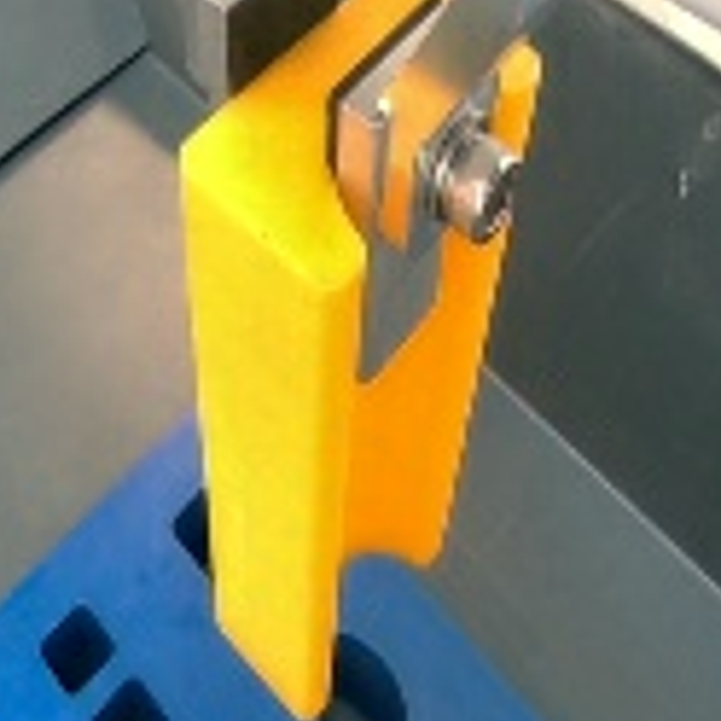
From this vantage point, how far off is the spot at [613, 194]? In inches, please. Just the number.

15.8

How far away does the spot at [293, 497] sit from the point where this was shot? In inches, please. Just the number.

5.9

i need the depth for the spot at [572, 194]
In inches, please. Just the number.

16.4

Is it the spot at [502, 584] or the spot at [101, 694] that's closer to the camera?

spot at [101, 694]

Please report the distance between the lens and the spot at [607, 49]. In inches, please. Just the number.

14.9

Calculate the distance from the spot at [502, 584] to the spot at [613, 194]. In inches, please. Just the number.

5.5

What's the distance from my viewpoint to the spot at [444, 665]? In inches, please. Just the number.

13.9

